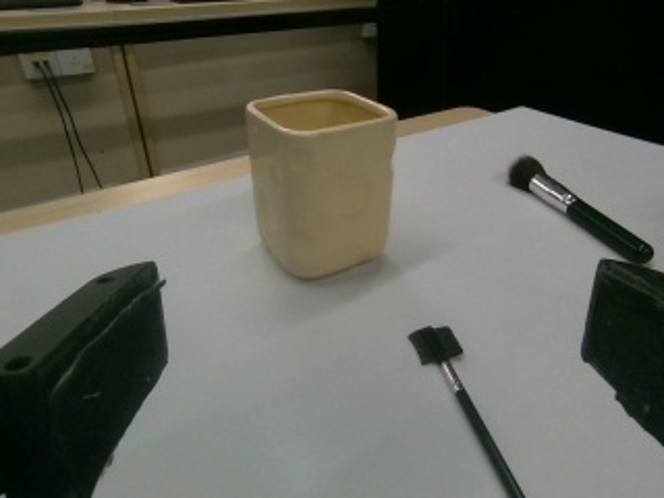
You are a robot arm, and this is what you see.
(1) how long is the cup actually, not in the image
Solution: roughly 5.3 inches
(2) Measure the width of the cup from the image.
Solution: roughly 3.7 inches
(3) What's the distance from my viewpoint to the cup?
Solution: roughly 10.4 inches
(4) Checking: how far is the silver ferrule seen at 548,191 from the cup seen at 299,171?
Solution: roughly 10.3 inches
